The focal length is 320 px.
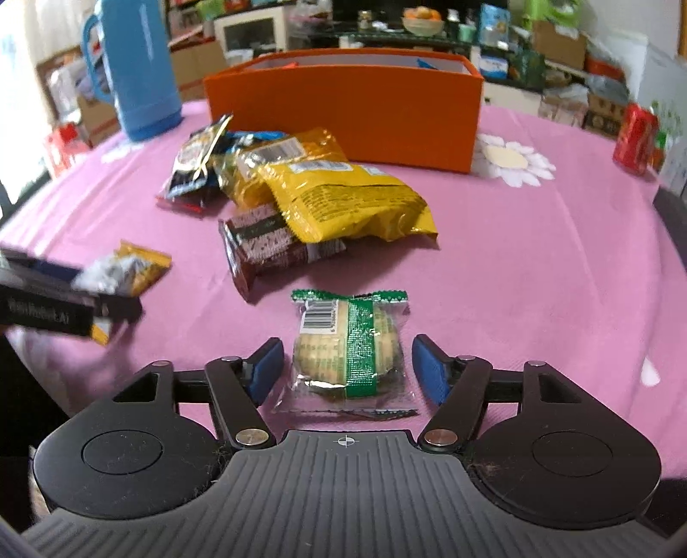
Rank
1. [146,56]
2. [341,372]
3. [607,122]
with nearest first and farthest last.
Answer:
[341,372] → [146,56] → [607,122]

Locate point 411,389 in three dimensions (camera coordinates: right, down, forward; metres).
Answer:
(0.026, 0.051, 0.129)

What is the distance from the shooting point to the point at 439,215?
25.1 cm

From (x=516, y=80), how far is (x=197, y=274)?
163.2cm

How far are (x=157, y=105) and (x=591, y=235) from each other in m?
0.644

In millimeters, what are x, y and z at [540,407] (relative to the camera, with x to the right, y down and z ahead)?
(45, 32, 61)

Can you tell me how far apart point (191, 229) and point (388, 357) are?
0.680ft

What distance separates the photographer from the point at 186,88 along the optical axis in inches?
49.59

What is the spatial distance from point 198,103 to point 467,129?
0.595 meters

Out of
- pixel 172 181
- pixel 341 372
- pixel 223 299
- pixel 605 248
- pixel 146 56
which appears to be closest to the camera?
pixel 341 372

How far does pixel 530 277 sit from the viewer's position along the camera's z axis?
199 mm

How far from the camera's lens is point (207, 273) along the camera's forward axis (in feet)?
0.693

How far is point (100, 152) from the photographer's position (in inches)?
18.26

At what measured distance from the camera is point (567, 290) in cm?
18.9

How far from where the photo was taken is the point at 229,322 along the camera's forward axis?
7.13 inches

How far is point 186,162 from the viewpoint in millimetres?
257

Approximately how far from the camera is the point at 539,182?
29.5 centimetres

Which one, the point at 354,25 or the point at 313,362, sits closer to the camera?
the point at 313,362

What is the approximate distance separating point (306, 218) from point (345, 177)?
0.045 metres

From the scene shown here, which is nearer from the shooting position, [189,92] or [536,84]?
[536,84]

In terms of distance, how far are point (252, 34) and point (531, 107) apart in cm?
160.0

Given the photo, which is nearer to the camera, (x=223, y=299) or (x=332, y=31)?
(x=223, y=299)

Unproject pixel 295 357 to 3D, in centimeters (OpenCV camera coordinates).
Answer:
(-2.3, 3.6, 12.8)
